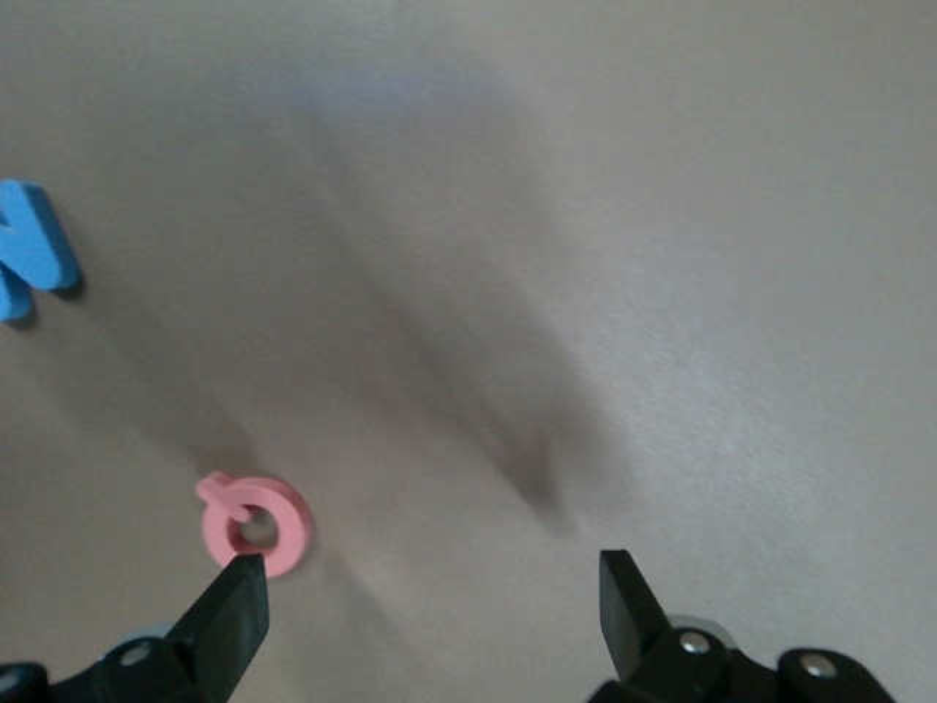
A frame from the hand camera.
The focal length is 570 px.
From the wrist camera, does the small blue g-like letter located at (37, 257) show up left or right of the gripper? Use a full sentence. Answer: Aligning the TCP with the small blue g-like letter located at (37, 257) requires a shift to the left.
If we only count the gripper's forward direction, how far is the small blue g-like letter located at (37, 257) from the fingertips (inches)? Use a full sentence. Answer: The approach-axis offset between the TCP and the small blue g-like letter located at (37, 257) is 0.5 inches.
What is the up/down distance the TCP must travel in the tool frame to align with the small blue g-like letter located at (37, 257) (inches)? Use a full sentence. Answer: For the arm to point straight at the small blue g-like letter located at (37, 257), its up/down shift in the gripper's own frame is 3.4 inches up.
